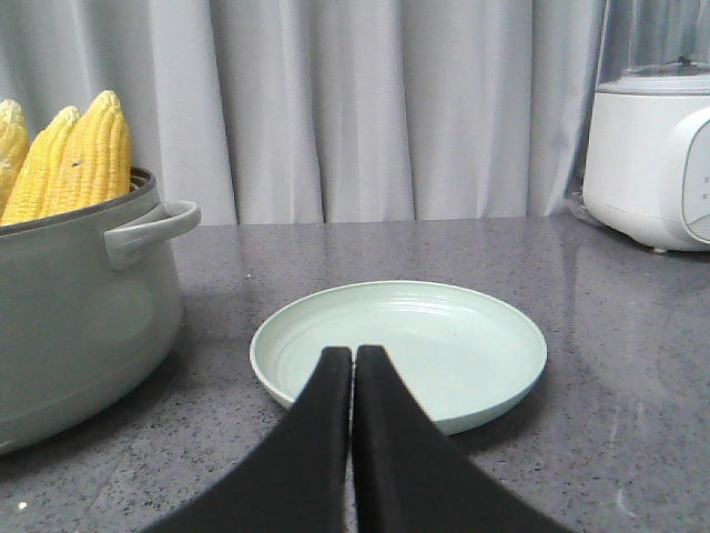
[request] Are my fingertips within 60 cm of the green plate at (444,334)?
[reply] Yes.
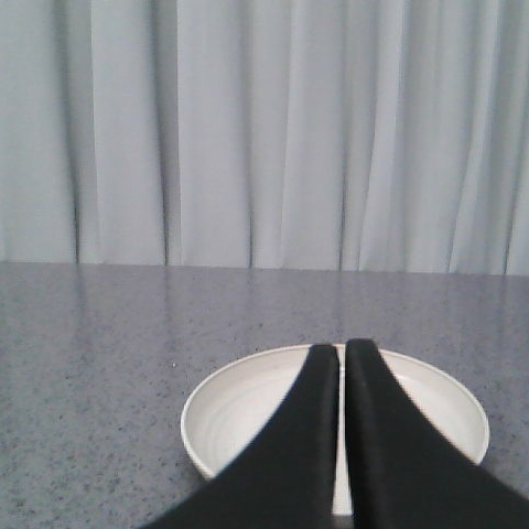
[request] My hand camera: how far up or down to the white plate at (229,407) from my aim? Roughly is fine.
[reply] 18 cm down.
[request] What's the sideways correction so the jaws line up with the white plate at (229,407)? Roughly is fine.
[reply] 7 cm left.
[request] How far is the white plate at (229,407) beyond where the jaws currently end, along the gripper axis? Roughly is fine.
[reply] Around 22 cm.
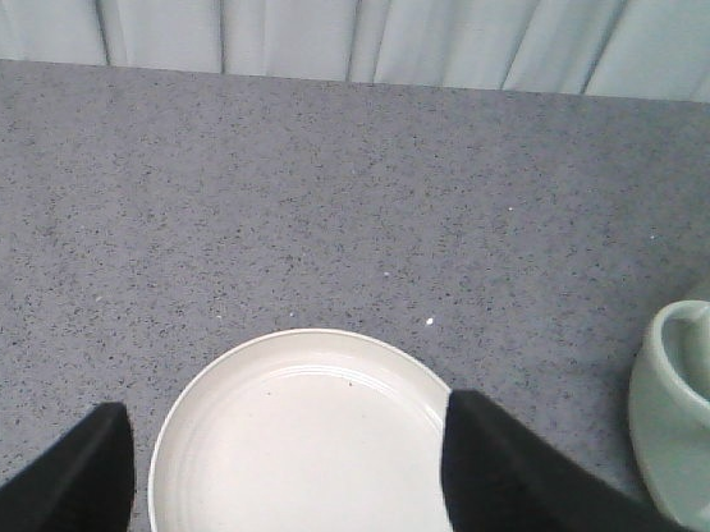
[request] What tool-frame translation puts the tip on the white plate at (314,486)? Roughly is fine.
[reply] 2 cm right; 18 cm down; 20 cm forward.
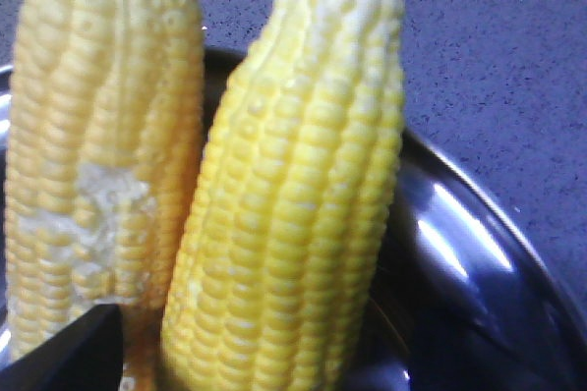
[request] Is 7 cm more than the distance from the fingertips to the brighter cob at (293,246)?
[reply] Yes.
